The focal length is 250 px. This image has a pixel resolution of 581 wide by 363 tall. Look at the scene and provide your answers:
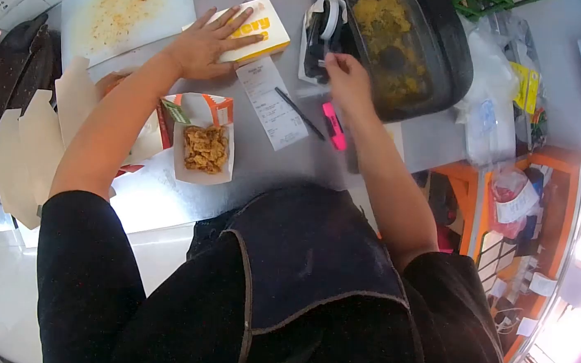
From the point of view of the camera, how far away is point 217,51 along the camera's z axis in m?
0.37

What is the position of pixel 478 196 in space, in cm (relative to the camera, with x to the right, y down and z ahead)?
(64.3, 5.0, 67.7)

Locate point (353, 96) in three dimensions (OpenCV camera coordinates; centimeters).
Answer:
(10.0, -13.0, 36.8)

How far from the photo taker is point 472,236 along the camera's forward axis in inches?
27.83

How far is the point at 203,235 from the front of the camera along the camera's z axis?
48.1 cm

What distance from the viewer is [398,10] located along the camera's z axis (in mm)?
463

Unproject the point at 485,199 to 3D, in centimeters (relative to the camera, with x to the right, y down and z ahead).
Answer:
(66.5, 5.9, 66.0)

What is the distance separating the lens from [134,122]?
0.901 ft

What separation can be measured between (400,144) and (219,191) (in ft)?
1.33

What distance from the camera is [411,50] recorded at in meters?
0.50

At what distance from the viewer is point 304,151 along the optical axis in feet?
2.29

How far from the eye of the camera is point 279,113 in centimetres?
50.1

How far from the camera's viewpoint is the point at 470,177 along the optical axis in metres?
0.69

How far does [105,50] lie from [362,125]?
0.54 meters

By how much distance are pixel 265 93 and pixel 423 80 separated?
1.290 feet
